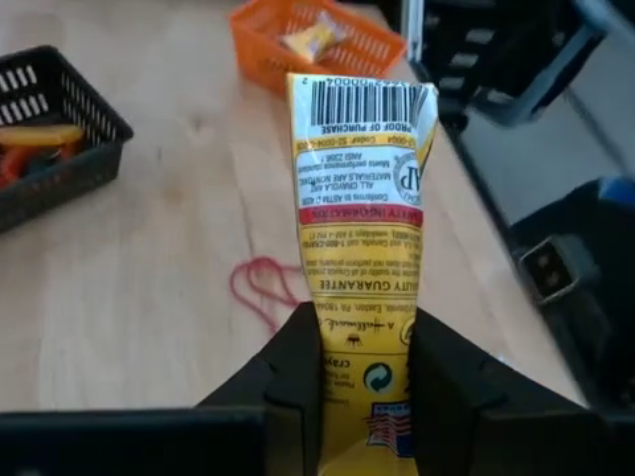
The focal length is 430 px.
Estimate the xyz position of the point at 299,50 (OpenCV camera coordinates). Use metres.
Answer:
(-0.016, -0.172, 0.396)

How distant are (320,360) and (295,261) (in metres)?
0.258

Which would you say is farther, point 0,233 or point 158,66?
point 158,66

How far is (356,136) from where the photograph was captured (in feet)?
0.305

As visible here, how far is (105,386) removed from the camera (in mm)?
256

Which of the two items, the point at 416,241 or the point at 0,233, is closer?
the point at 416,241

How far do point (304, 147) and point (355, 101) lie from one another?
1.5 centimetres

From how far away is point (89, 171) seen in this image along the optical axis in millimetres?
300

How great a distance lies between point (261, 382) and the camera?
6.5cm

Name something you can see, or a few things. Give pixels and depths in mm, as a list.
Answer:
- yellow-and-white packet (359, 200): 90 mm

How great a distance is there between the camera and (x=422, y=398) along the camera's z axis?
0.255 feet

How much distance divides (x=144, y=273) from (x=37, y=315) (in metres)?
0.069

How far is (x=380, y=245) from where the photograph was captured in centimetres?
8.9

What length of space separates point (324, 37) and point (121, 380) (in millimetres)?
350

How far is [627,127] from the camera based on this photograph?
7.086 feet

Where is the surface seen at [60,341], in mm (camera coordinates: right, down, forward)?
(-161, 65, 264)

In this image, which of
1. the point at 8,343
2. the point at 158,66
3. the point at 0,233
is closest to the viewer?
the point at 8,343

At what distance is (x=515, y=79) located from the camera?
1195 millimetres
